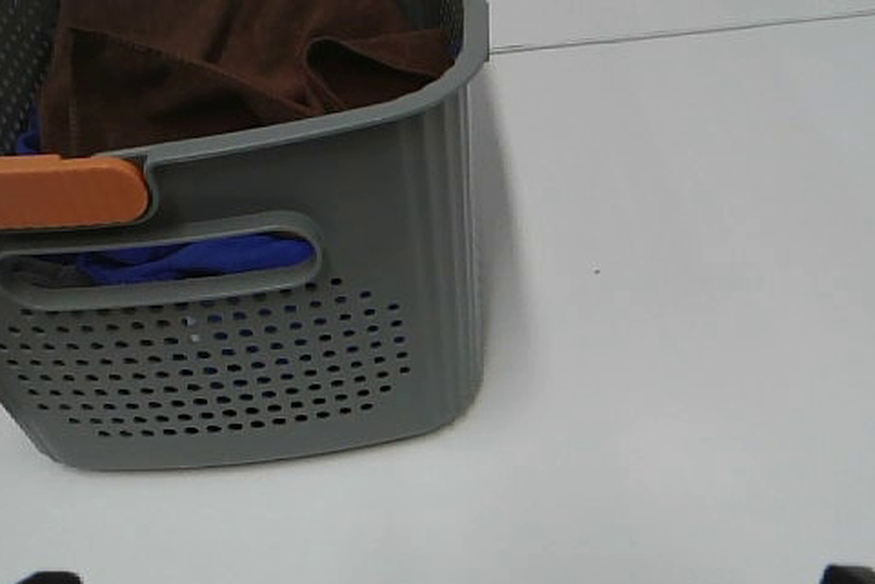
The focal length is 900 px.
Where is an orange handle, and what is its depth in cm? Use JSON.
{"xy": [8, 186], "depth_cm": 29.5}
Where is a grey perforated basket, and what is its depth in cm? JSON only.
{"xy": [235, 362], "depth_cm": 38.1}
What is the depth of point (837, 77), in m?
0.617
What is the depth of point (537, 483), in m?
0.428
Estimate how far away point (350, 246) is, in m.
0.340
